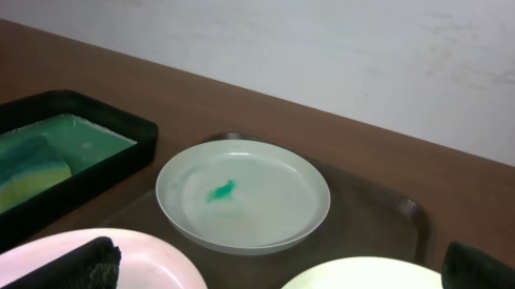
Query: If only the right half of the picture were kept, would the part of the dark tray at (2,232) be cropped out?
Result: yes
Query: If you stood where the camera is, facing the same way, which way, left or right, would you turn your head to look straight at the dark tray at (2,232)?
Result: left
